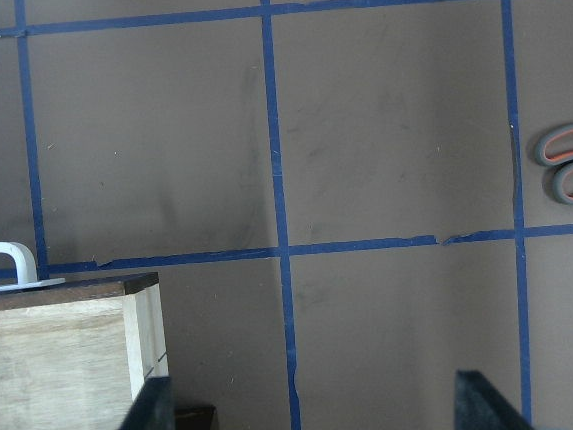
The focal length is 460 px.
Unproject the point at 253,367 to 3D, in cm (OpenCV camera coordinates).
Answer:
(-3.4, 15.6, 47.3)

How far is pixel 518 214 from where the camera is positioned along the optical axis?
1.548ft

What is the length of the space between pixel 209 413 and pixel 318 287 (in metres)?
0.169

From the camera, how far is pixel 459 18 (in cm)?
46.0

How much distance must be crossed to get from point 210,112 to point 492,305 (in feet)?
1.130

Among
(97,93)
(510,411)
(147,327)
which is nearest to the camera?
(510,411)

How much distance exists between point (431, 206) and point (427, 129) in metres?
0.077

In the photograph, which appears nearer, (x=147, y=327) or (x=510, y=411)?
(x=510, y=411)

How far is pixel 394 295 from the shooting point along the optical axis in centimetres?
47.3

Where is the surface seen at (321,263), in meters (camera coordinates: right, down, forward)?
(0.035, 0.049, 0.469)

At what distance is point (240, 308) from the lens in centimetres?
47.0

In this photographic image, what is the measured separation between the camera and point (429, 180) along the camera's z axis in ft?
1.535

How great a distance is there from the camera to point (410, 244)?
18.53 inches

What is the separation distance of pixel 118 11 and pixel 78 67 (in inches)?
2.66

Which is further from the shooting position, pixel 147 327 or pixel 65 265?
pixel 65 265

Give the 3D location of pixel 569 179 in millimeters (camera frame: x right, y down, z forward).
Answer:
(284, -36, 471)

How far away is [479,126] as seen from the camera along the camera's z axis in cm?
46.6

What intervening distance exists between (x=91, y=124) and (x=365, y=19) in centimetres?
28.9

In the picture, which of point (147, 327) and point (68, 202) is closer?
point (147, 327)

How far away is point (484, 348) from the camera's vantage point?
0.479m

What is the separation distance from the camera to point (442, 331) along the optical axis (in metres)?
0.476

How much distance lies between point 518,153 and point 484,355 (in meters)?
0.208

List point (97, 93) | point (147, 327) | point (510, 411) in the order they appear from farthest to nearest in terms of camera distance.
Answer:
point (97, 93), point (147, 327), point (510, 411)
